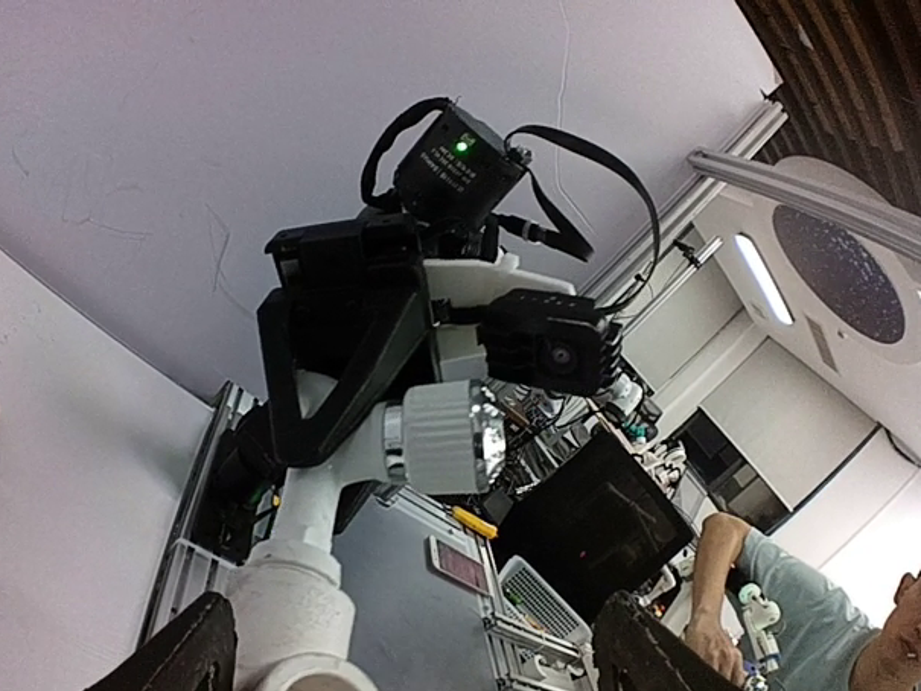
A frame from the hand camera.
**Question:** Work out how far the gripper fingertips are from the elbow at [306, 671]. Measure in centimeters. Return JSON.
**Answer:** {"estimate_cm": 3.1}

